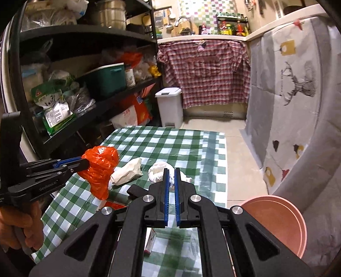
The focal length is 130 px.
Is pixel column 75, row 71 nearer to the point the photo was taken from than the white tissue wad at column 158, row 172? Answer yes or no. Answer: no
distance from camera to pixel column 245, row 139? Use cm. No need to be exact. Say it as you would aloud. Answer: ninety-seven centimetres
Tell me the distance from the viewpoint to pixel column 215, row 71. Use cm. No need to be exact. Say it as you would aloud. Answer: one hundred three centimetres
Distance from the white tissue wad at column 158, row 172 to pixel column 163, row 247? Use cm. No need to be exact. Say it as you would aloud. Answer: seventeen centimetres
